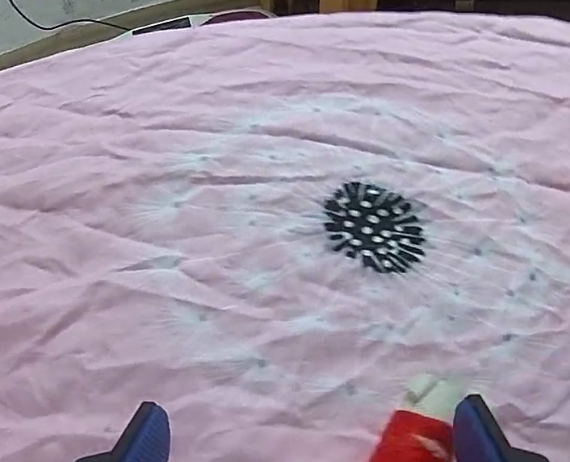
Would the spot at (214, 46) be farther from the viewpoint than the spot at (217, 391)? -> Yes
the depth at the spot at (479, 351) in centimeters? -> 16 centimeters
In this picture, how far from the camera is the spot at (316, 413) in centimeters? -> 15 centimeters
